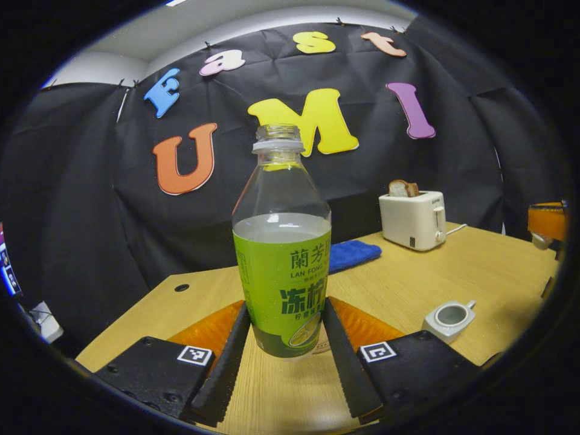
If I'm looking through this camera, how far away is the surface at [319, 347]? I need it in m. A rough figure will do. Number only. 0.21
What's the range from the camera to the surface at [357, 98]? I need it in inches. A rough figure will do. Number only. 23
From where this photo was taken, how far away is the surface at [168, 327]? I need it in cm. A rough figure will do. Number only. 29
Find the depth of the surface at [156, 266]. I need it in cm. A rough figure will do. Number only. 66
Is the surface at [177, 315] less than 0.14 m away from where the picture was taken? No.
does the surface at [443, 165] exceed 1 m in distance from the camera No.
